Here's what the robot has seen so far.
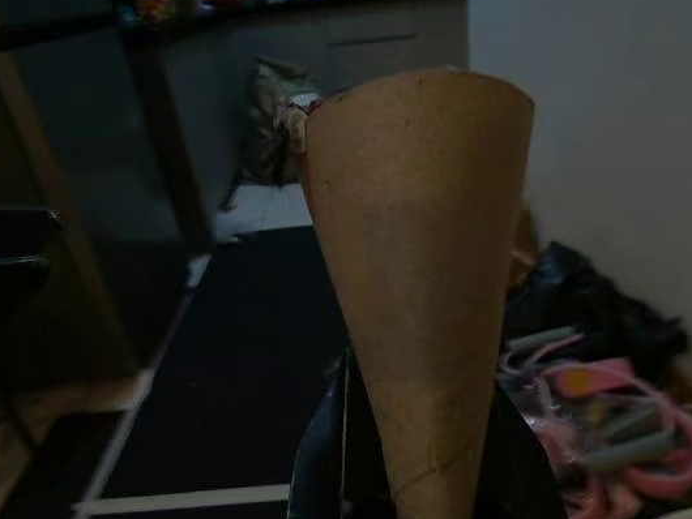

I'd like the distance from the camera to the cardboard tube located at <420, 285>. About 0.061 meters from the camera.
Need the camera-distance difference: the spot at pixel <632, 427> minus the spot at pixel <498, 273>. It's 0.557 meters farther away.
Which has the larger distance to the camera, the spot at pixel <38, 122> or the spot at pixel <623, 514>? the spot at pixel <38, 122>
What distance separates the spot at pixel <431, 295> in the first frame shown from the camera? I'd say 0.061 meters.
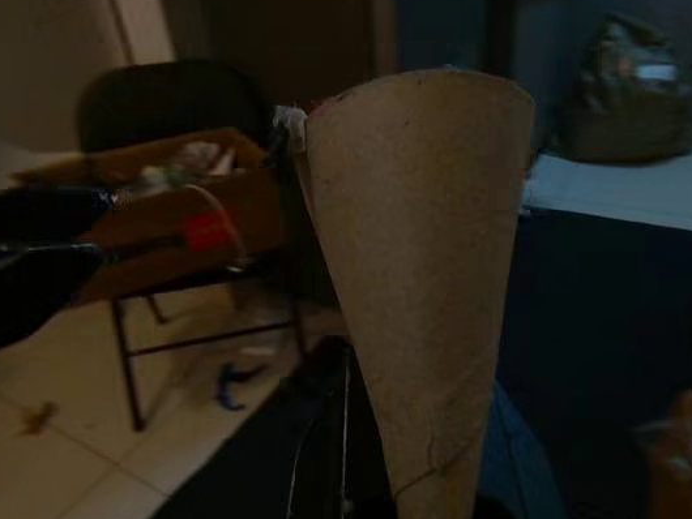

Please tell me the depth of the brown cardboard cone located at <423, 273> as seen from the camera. About 0.063 meters.
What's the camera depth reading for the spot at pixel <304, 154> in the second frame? I'd say 0.077 meters.
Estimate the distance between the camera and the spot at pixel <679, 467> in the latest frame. The depth is 0.590 meters.
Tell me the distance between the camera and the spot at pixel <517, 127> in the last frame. Its depth is about 0.065 meters.
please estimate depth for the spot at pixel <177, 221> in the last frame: Roughly 0.933 meters.
